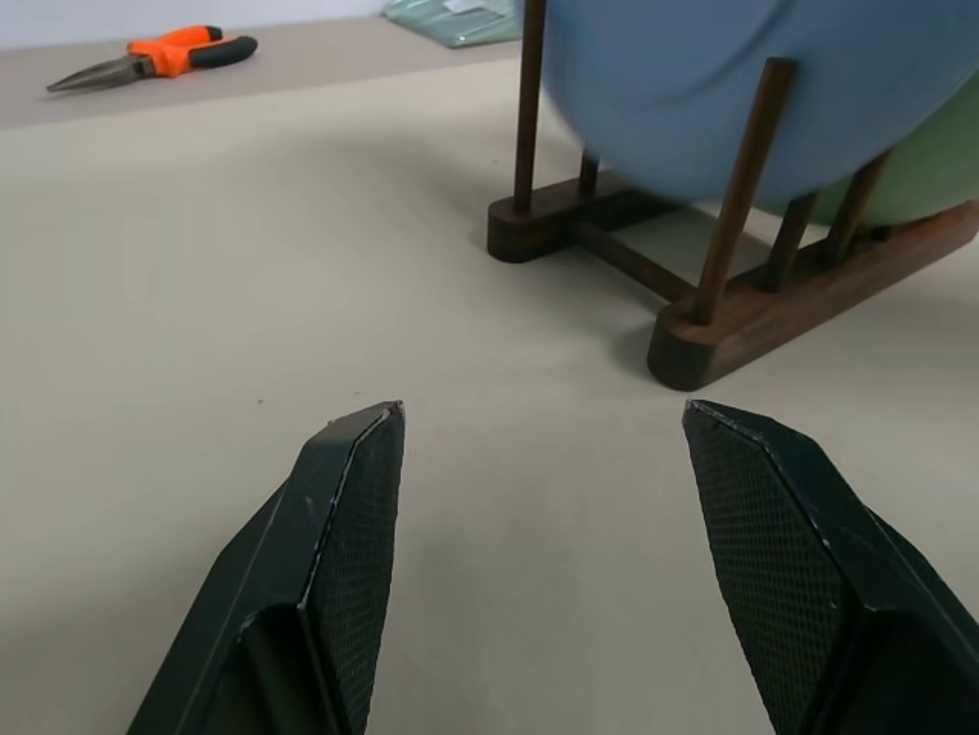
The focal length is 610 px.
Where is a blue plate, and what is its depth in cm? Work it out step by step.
Location: (650, 80)
Opposite edges: (554, 100), (946, 100)
Size in the image = 946 - 554 = 392 px
Real size ≈ 12.2 cm
Distance = focal length * real size / size in the image = 610 * 12.2 / 392 = 19.0 cm
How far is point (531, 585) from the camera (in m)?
0.134
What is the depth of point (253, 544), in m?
0.066
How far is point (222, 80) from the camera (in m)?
0.439
